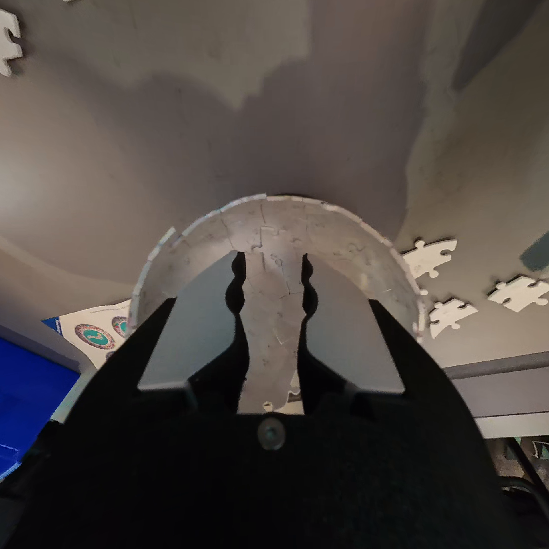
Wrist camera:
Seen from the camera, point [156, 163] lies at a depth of one hundred forty-seven millimetres.
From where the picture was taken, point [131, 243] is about one hundred eighty-six millimetres away.
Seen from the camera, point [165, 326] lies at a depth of seventy-nine millimetres.
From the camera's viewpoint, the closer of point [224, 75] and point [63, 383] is point [224, 75].
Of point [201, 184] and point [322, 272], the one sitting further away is point [201, 184].
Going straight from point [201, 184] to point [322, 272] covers one hundred two millimetres.
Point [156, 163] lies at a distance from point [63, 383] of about three hundred forty-nine millimetres.
